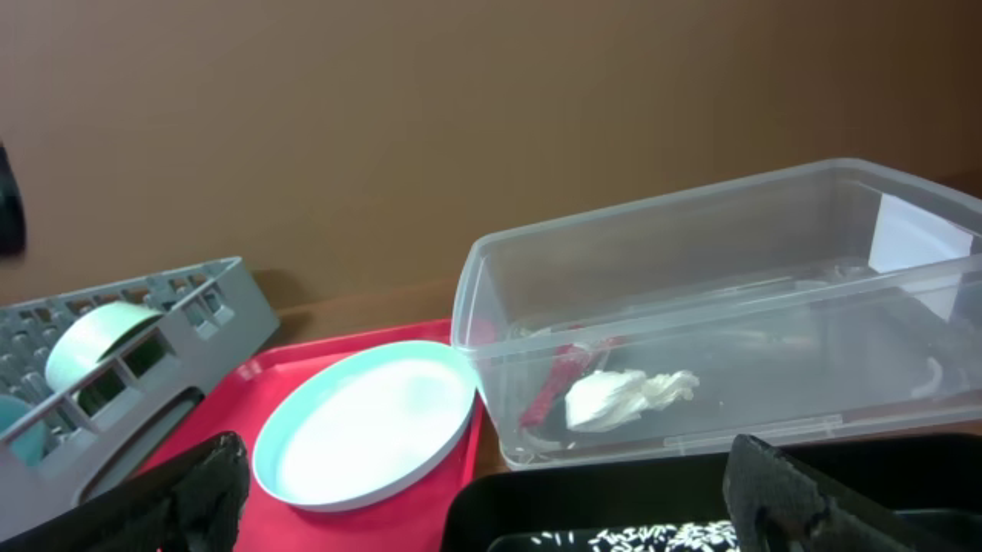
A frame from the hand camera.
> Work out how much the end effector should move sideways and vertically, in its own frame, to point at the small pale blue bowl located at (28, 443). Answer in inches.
Aligning the claw with the small pale blue bowl located at (28, 443) in the gripper's own frame takes 13.5 inches to the left and 7.8 inches down.
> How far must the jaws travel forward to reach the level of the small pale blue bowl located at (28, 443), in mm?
Roughly 208 millimeters.
